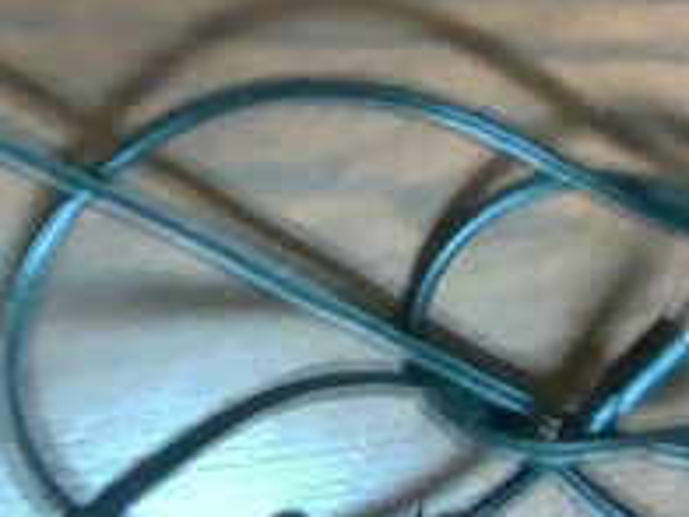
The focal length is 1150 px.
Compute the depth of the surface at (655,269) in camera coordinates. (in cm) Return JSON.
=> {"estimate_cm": 22.6}
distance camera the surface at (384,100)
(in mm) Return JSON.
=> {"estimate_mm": 212}
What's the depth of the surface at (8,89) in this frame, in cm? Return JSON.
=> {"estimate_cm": 20.0}
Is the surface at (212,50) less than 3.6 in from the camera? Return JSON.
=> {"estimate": false}
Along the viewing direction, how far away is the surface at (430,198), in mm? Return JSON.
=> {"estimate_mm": 216}
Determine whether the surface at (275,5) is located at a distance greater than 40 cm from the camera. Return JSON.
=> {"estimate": false}
